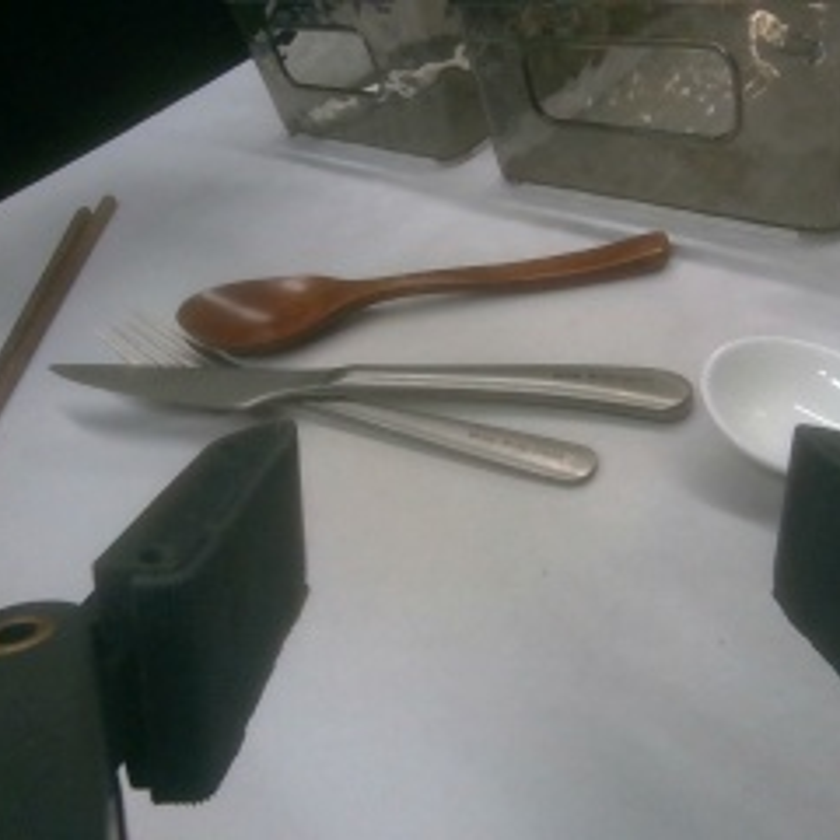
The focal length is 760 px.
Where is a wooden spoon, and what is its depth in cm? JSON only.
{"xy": [253, 316], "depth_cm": 27.5}
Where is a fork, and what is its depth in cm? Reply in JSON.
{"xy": [145, 341], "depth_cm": 31.6}
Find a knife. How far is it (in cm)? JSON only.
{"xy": [638, 393], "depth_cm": 21.5}
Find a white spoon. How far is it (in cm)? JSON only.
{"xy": [778, 383], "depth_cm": 19.1}
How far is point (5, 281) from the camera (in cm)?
39.9
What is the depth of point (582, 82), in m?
0.267
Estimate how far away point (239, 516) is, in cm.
7.8
